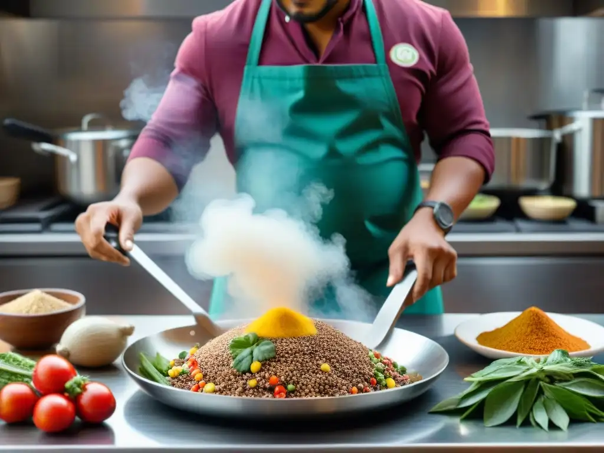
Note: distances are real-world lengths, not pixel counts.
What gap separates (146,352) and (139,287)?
1.54 m

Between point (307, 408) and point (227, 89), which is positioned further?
point (227, 89)

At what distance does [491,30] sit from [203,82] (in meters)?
1.84

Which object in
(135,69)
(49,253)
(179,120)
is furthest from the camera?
(135,69)

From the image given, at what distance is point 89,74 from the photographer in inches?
135

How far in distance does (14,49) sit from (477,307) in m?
2.29

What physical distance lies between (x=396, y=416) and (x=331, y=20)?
1158mm

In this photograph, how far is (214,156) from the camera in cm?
314

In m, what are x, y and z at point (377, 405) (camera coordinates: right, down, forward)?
(0.11, 0.26, 1.12)

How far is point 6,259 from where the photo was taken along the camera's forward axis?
2861 millimetres

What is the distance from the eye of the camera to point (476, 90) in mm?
2020

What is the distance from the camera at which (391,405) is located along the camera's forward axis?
3.77ft

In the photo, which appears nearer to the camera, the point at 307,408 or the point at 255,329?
the point at 307,408

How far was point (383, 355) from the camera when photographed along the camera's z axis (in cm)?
145

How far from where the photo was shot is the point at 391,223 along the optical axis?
2053mm

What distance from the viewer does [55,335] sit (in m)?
1.54

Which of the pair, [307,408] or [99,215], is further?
[99,215]

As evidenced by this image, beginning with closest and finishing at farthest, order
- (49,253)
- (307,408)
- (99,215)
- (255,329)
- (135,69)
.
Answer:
(307,408), (255,329), (99,215), (49,253), (135,69)

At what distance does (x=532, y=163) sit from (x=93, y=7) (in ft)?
6.28

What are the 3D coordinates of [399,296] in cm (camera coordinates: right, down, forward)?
(19, 14, 150)

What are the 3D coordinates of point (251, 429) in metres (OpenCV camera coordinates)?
(-0.08, 0.30, 1.14)

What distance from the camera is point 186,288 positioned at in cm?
289

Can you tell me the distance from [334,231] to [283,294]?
36 cm
